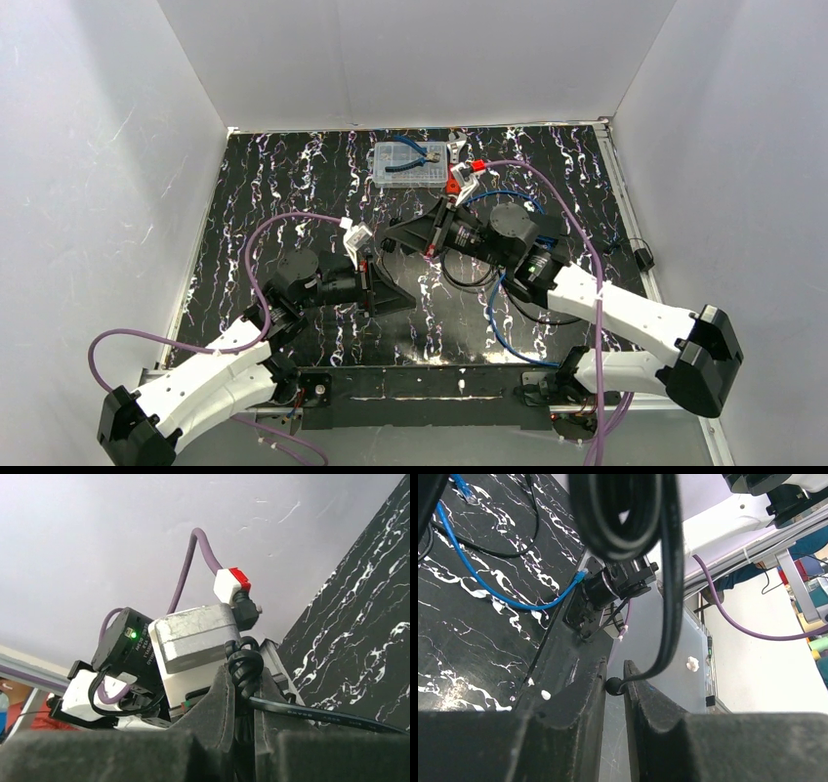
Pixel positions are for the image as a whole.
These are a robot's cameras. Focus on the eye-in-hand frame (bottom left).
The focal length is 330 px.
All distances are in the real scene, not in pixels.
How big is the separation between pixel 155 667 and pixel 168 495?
1.500 ft

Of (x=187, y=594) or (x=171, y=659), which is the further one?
(x=187, y=594)

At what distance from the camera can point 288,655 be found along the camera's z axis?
0.684m

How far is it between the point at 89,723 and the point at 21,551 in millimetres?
361

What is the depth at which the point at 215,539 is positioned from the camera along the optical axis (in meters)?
0.663

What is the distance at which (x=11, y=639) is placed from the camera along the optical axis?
73.4 cm

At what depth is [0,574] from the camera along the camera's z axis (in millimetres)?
671

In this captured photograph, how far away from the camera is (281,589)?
2.361 ft

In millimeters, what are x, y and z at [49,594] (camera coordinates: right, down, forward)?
(-305, -68, 694)

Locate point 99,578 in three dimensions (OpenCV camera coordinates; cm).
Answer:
(-20.8, -9.8, 68.5)

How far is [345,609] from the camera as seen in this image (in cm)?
58.1

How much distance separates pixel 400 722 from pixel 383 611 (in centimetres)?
18.7

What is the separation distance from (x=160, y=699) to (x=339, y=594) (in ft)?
1.496

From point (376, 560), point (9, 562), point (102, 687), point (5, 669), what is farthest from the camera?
point (5, 669)

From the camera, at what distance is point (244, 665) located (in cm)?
12.1

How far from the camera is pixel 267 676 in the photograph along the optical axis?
12.4cm

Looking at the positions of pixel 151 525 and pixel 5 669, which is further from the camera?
pixel 5 669
